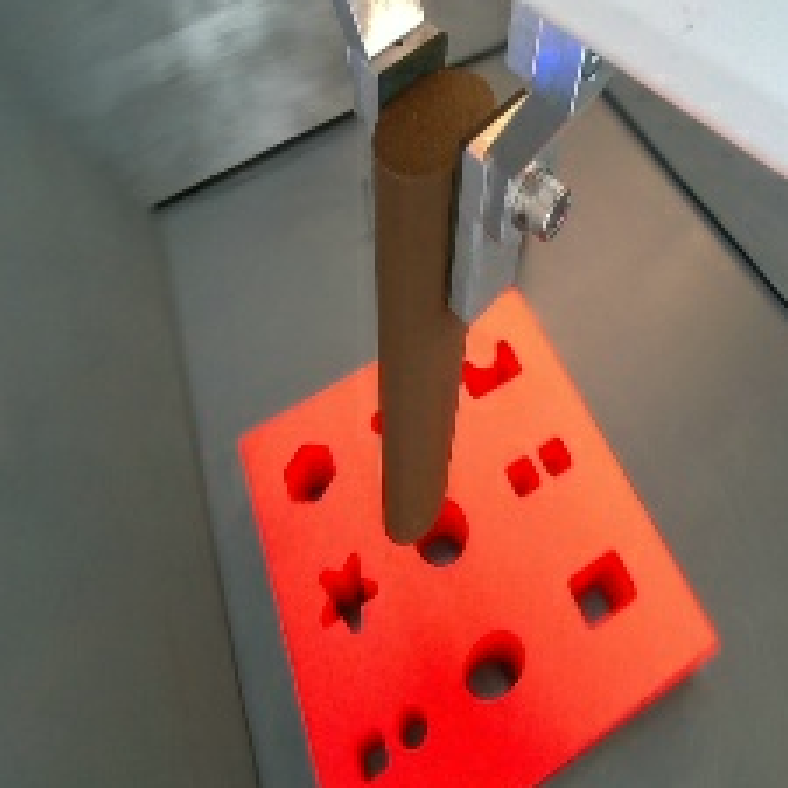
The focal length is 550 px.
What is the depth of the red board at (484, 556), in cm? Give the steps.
Real size ≈ 22.1 cm
Edge pixels: (296, 664), (625, 476)
Size in pixels = sqrt((625 - 296)^2 + (664 - 476)^2) = 379 px
Depth = focal length * real size / size in pixels = 550 * 22.1 / 379 = 32.1 cm
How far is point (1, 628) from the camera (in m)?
0.285
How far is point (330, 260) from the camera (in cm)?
53.3
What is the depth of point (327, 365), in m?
0.477
